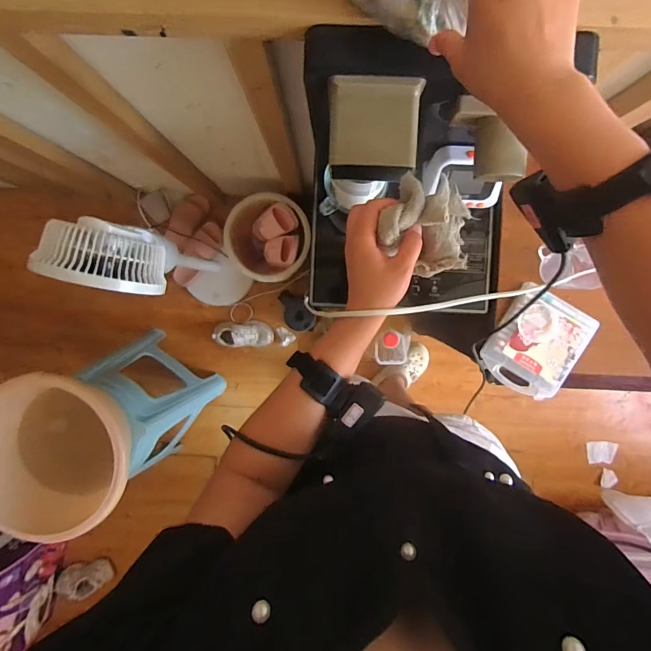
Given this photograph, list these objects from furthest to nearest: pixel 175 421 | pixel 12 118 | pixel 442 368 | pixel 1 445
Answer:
1. pixel 442 368
2. pixel 175 421
3. pixel 1 445
4. pixel 12 118

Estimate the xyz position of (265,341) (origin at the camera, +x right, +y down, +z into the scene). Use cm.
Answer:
(-21.4, 5.3, 135.1)

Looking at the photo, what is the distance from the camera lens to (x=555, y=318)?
65.1cm

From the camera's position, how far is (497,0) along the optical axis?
0.247 meters

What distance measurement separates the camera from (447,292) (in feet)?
2.307

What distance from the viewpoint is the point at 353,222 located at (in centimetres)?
41.4

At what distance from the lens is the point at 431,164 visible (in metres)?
0.603

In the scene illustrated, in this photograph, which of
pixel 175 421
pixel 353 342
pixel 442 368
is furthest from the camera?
pixel 442 368

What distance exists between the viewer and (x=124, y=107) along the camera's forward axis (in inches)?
26.96

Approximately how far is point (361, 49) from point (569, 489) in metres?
1.442

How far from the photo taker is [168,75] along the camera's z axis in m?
0.705

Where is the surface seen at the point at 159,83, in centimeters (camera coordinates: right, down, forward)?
(-32.3, -47.2, 71.3)

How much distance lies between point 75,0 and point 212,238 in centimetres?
97.7

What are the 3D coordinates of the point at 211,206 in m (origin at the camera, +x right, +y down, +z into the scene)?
(-0.401, -0.418, 1.310)

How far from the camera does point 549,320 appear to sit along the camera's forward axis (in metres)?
0.651

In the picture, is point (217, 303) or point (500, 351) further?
point (217, 303)

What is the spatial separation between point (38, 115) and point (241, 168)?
0.448m

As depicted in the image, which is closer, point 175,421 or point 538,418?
point 175,421

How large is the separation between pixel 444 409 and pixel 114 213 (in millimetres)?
1394

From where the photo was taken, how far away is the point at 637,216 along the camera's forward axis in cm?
24.2

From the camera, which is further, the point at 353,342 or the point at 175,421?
the point at 175,421

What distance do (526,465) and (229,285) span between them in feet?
4.023

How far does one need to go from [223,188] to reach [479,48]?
3.188 feet
